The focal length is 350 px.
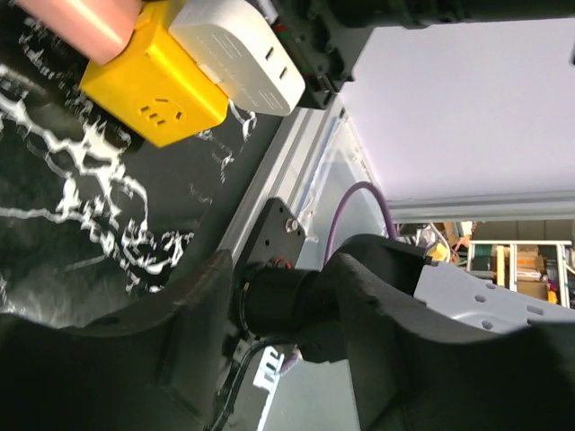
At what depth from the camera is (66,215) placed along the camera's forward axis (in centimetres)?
20.0

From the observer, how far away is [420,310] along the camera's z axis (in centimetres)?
8.8

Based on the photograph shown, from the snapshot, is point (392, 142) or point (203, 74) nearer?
point (203, 74)

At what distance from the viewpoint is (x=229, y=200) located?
0.325 m

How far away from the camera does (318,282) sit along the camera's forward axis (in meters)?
0.244

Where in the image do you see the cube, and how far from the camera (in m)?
(153, 93), 0.185 m

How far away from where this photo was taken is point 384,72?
1.454ft

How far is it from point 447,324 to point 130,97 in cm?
18.9

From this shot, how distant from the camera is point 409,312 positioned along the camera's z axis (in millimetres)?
86

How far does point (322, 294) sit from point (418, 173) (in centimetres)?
40.2

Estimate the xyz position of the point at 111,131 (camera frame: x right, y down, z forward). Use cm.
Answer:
(-11.3, -5.6, 22.3)

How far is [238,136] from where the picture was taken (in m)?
0.322

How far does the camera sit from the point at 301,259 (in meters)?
0.399

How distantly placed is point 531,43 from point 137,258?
0.431m

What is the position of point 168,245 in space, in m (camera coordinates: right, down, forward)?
(-0.088, 0.020, 0.256)

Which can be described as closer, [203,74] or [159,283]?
[203,74]

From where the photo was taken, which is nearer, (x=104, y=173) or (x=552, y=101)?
(x=104, y=173)

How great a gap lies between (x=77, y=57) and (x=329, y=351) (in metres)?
0.241
